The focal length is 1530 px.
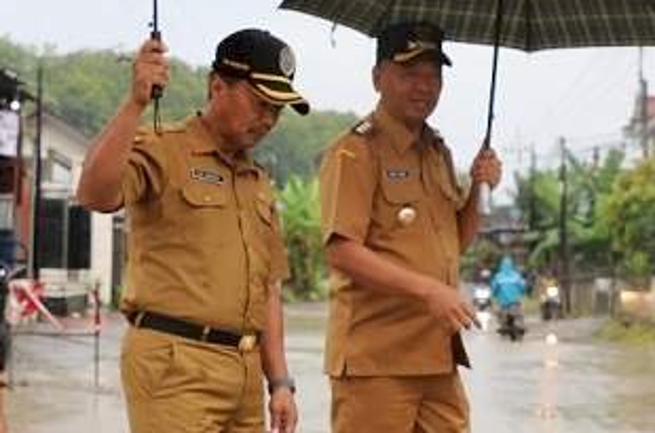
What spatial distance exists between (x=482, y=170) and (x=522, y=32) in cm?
87

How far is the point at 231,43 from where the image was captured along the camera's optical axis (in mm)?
3950

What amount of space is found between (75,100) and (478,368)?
50281mm

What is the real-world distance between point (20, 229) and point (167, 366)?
1752 cm

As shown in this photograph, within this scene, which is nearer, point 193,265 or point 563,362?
point 193,265

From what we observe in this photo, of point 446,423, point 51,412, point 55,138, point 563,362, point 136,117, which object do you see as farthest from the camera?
point 55,138

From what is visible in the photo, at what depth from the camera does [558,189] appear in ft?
166

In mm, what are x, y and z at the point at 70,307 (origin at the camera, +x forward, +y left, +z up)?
(31893, 5285, -1883)

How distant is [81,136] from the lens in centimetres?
3936

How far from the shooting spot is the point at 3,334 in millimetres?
14628

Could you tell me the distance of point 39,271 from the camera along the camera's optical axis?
30.0 m

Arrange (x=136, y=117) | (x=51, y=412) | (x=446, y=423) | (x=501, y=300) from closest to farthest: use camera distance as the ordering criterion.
(x=136, y=117)
(x=446, y=423)
(x=51, y=412)
(x=501, y=300)

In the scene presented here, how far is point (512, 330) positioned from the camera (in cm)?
2903

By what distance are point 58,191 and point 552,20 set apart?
2767cm

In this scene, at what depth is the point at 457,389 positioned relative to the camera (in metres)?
4.60

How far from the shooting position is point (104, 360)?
1947cm

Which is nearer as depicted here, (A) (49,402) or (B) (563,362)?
(A) (49,402)

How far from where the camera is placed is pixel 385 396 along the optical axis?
4.45 meters

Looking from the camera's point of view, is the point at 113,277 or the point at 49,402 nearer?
the point at 49,402

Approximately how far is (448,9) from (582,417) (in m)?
8.15

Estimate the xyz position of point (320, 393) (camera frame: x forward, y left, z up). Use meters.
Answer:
(15.73, 0.08, -1.83)

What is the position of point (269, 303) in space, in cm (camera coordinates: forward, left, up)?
(404, 15, -23)

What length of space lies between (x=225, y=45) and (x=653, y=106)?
66035mm
